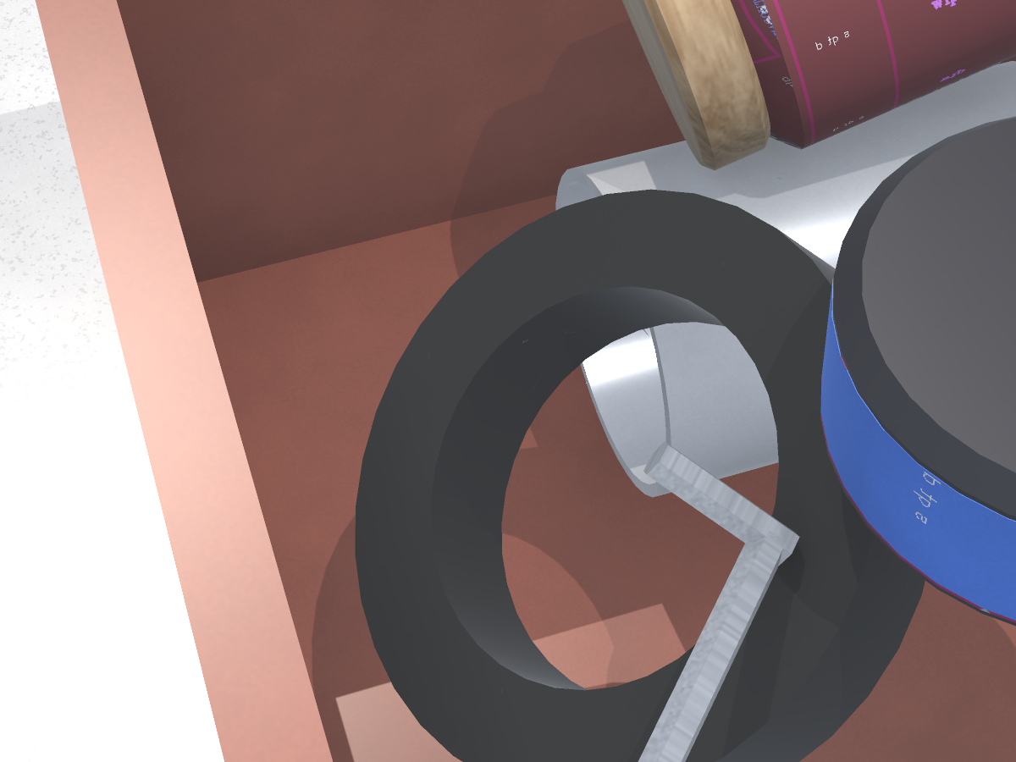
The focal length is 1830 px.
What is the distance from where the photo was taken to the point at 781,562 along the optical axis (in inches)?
12.11

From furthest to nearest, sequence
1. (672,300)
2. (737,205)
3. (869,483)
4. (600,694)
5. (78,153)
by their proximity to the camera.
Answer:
(737,205), (672,300), (600,694), (869,483), (78,153)

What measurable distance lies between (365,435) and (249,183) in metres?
0.07

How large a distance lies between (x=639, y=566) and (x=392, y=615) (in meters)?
0.11

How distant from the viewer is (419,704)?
0.35 m

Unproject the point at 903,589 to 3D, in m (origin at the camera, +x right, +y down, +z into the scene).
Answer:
(0.068, 0.036, 0.316)

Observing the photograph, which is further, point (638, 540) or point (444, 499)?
point (638, 540)

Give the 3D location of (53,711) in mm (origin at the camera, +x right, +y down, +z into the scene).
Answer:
(-107, 78, 431)

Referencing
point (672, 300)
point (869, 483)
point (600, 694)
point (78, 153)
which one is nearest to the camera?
point (78, 153)

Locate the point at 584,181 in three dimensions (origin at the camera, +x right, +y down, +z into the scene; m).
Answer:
(0.017, -0.043, 0.399)

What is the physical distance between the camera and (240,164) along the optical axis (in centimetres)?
46.8

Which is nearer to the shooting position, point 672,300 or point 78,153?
point 78,153

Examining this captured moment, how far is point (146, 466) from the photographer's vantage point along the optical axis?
470mm

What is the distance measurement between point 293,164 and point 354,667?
0.13 m

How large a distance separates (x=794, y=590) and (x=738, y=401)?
0.264ft

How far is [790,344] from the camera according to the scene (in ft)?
1.06

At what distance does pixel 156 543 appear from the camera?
1.498ft

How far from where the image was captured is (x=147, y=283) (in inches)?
8.88

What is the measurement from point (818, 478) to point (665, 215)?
62 mm

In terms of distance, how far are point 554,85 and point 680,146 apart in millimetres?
85

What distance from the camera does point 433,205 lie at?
1.656ft

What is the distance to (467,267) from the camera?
0.50m

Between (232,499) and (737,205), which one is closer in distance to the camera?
(232,499)
